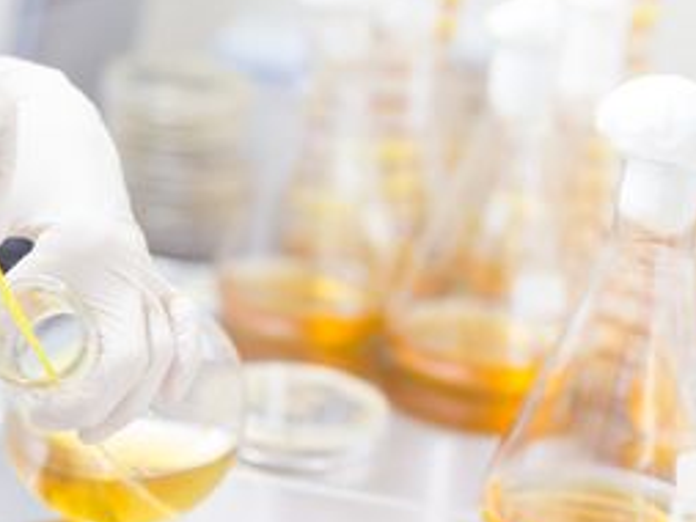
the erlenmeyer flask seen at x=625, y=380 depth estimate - 1113 mm
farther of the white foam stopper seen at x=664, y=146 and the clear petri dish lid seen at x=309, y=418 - the clear petri dish lid
